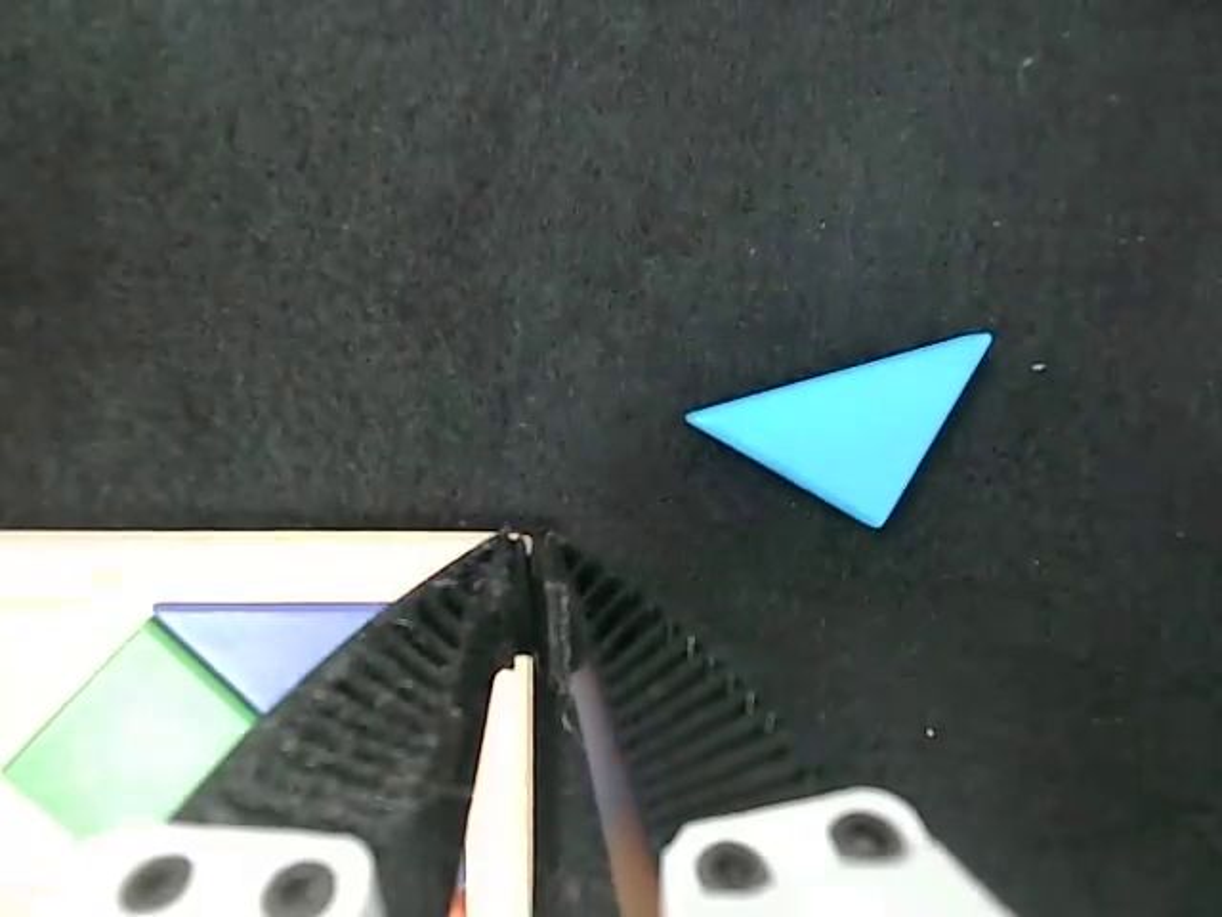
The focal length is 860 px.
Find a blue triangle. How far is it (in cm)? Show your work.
Location: (848, 430)
Edges: (837, 371), (881, 527)
Apparent span = √((881 − 837)² + (527 − 371)²) = 162 px
True span ≈ 2.6 cm
Depth = focal length × true span / apparent span = 860 × 2.6 / 162 = 13.8 cm
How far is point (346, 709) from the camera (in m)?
0.09
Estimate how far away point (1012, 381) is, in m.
0.14
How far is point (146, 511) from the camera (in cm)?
14.6
